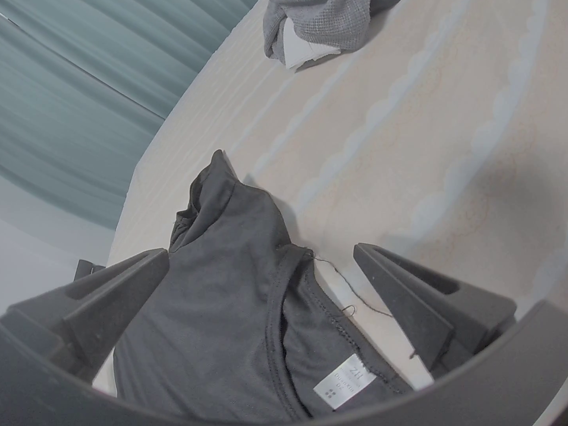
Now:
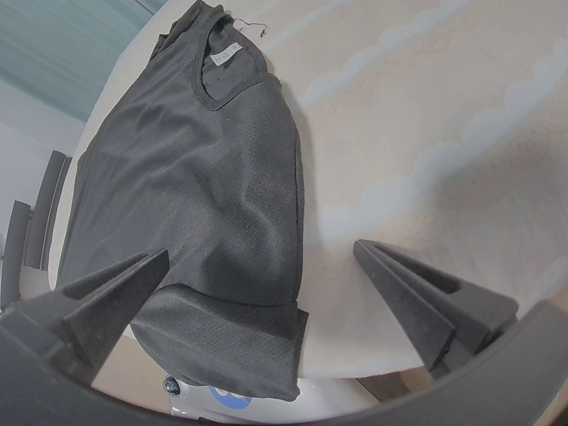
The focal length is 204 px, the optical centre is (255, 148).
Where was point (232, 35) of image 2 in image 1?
[336, 330]
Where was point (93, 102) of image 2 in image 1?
[115, 207]
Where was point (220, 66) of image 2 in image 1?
[332, 402]
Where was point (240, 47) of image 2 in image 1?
[365, 375]
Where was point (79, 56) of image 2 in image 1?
[94, 164]
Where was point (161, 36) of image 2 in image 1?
[178, 214]
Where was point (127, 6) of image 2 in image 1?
[135, 112]
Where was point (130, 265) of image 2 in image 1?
on the gripper
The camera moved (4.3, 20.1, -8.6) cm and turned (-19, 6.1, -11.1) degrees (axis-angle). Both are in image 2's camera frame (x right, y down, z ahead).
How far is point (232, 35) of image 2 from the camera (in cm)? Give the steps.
Match in image 1: (336, 330)
Lens distortion: too large to triangulate
Estimated depth ≈ 20.8 cm
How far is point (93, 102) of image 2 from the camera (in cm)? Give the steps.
Match in image 1: (115, 207)
Lens distortion: too large to triangulate
Estimated depth ≈ 179.3 cm
